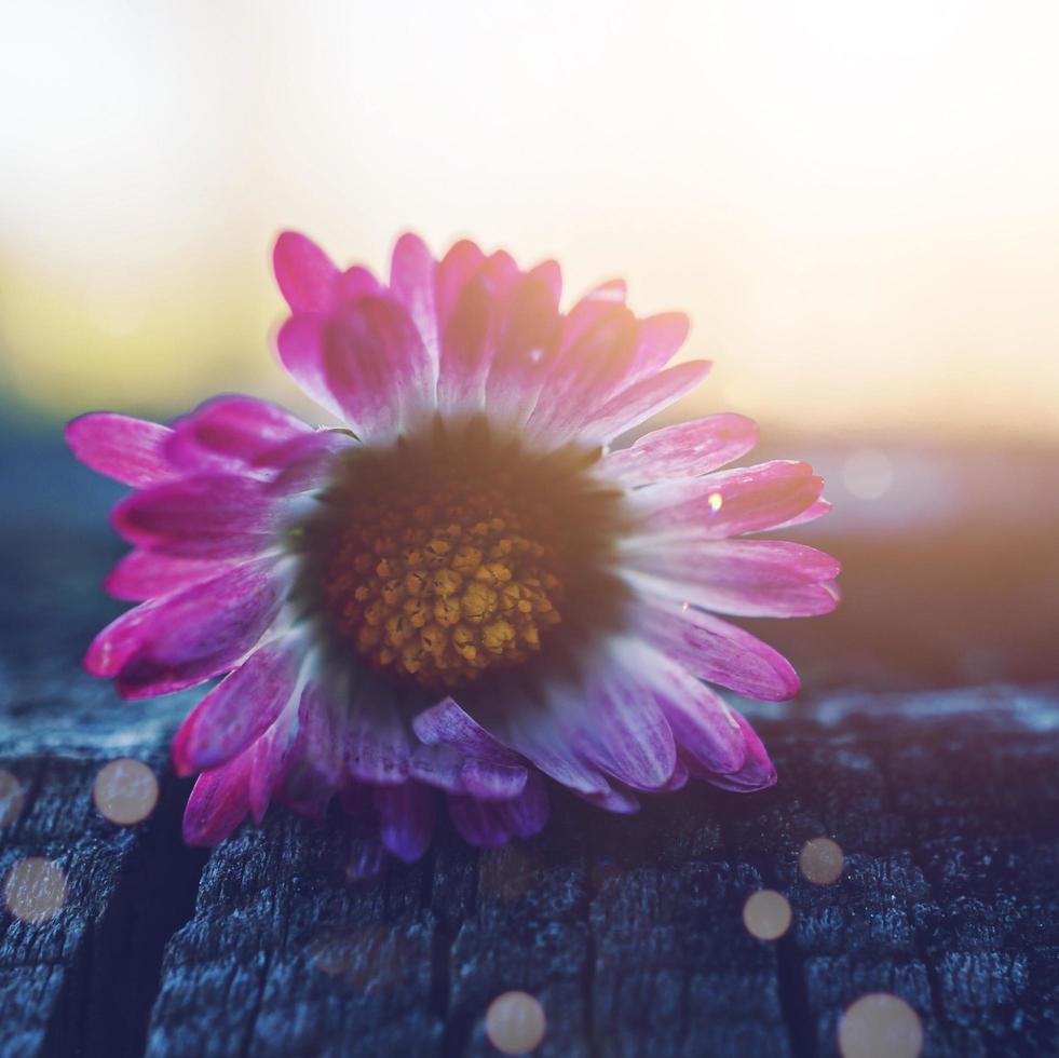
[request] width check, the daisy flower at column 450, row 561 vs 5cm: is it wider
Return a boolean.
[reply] false
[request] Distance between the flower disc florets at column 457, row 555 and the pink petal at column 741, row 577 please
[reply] 0.9cm
